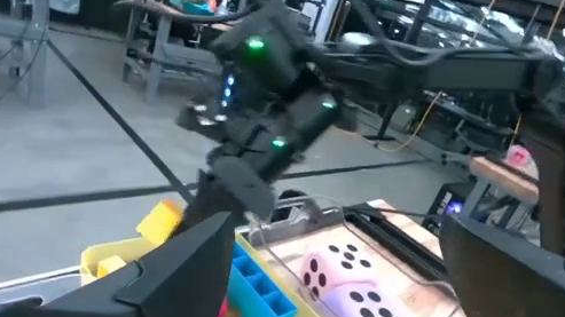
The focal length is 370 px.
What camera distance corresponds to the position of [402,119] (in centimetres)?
502.6

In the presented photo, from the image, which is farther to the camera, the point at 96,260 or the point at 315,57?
the point at 96,260

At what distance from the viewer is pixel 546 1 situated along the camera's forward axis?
3.817 meters

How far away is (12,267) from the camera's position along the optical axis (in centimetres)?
147.3

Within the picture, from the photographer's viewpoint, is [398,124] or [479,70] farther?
[398,124]

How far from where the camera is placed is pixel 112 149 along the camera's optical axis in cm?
253.1

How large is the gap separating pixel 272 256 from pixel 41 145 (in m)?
2.258

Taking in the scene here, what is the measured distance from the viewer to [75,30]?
4828 millimetres

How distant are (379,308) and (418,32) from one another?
16.645 ft

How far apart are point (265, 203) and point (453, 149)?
15.793 ft

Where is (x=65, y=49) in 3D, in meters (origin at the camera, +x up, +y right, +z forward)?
(1.177, -2.338, 4.192)

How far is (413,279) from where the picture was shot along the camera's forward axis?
0.641 m

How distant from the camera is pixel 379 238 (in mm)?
718

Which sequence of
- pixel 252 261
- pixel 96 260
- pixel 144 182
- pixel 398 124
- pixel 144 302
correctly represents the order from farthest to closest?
pixel 398 124
pixel 144 182
pixel 252 261
pixel 96 260
pixel 144 302

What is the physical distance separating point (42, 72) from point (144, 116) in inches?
29.76

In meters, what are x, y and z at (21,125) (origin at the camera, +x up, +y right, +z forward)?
(0.208, -1.648, 2.453)

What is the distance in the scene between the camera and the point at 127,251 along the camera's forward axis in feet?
1.376

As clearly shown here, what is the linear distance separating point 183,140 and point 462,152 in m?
3.379

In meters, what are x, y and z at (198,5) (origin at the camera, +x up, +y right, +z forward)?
(1.364, -0.737, 3.381)

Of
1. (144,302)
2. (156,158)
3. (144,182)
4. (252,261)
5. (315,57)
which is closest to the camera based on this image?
(144,302)

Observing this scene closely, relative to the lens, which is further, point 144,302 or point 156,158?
point 156,158

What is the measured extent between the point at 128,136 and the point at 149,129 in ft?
0.769

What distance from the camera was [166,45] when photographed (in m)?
3.369
